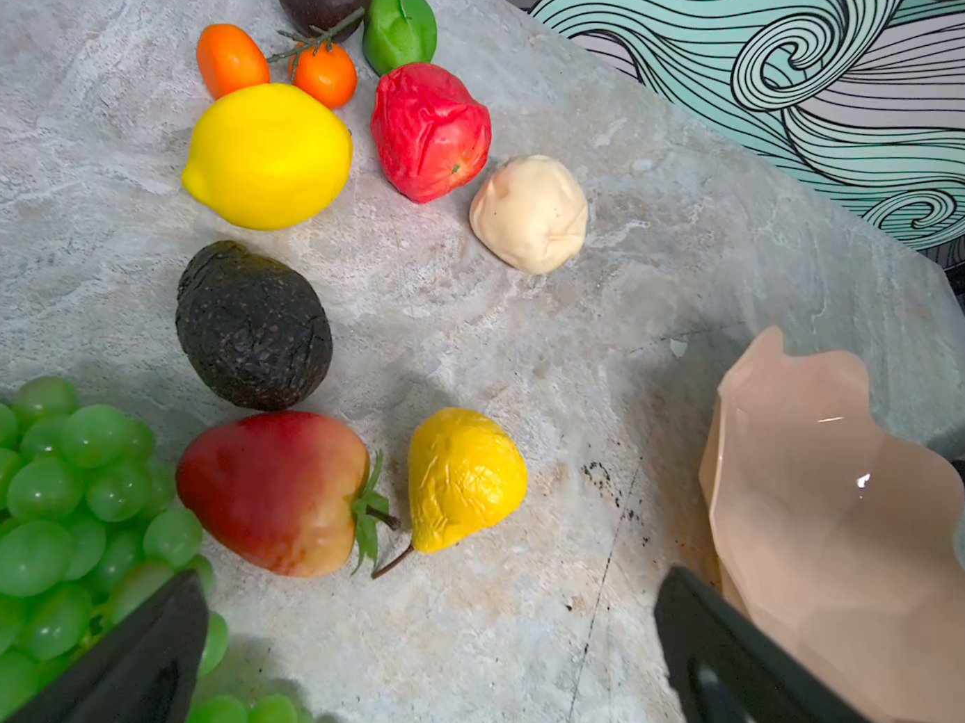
Hit the red apple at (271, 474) from its right side, as seen in the image: would it move toward the picture's middle?
No
Seen from the wrist camera, if a straight sideways move brings the gripper against the red apple, which side of the red apple, right or left, stays untouched?
Left
If a radar at the camera scanned the scene, which of the red apple or the beige ball would give the longer echo delay?
The beige ball
Camera's-eye view: which sideways move, right or left, would risk hitting the beige ball?
Right
Plotting raw top-origin pixel (x, y) centers on a standard y-up chart, which point sits nearer the chart's top, the beige ball or the red apple?
The red apple
If I rotate the picture 270 degrees clockwise, is the gripper below or above the beige ball?
Below
